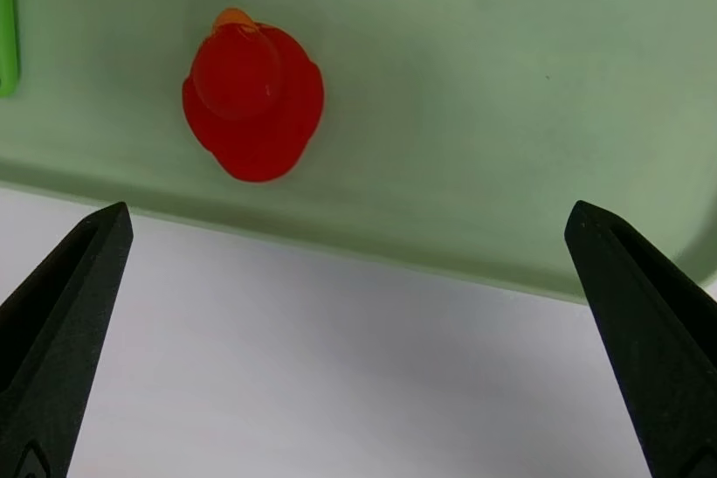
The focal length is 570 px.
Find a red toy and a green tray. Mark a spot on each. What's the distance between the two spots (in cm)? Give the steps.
Red toy: pixel (252, 93), depth ≈ 16.0 cm
Green tray: pixel (555, 73), depth ≈ 18.5 cm
Offset in the image plane ≈ 9.8 cm
Depth offset = 18.5 − 16.0 = 2.5 cm
Straight-line distance = √(offset in the image plane² + depth offset²) = √(9.8² + 2.5²) = 10.1 cm
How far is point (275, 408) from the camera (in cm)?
23.8
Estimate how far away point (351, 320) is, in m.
0.222
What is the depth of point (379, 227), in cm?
20.7
